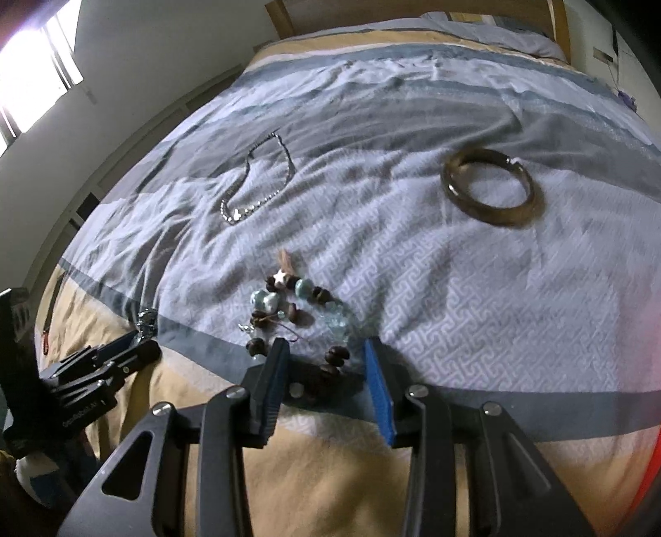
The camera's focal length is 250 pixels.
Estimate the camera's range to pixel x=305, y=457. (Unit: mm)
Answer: 92 mm
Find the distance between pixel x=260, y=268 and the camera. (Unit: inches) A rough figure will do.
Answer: 6 in
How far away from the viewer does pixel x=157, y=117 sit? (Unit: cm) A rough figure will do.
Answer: 100 cm
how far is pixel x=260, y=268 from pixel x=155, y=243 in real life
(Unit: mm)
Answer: 157 mm
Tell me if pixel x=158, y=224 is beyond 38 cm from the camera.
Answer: no
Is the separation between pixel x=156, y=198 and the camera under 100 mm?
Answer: no
